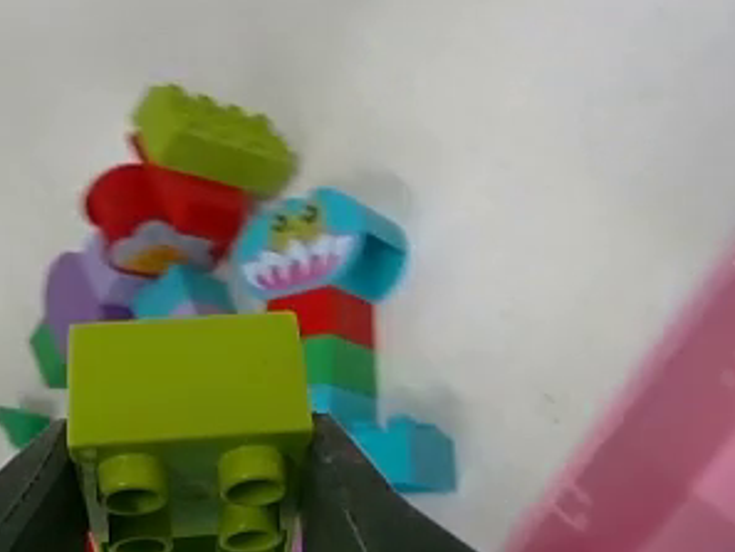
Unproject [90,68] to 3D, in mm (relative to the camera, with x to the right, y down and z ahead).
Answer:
(-161, -121, 558)

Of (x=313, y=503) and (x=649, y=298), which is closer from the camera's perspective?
(x=313, y=503)

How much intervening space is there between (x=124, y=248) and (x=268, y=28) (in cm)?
13.7

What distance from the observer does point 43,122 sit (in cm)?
57.2

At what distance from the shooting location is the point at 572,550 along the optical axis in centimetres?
27.6

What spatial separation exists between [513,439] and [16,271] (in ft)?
1.082

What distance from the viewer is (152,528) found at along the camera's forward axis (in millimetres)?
133

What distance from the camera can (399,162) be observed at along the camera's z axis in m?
0.407

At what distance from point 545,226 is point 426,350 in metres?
0.063

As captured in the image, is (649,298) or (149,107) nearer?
(649,298)

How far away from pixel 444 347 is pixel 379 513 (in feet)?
0.893

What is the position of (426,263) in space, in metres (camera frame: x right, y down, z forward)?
(0.022, -0.005, 0.387)

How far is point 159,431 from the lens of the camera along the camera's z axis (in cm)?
12.3

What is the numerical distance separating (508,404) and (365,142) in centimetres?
13.4

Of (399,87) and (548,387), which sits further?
(399,87)

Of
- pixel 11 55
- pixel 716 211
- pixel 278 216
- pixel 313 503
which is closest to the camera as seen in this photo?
pixel 313 503

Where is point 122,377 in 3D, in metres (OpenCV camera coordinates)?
(-0.032, 0.013, 0.127)

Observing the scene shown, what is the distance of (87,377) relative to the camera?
126mm

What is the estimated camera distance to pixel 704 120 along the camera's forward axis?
0.340 m

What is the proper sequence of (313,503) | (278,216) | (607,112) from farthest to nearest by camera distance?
(278,216), (607,112), (313,503)

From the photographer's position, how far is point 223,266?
448 millimetres

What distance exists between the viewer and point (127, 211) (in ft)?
1.342

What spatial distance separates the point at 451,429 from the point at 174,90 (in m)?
0.175
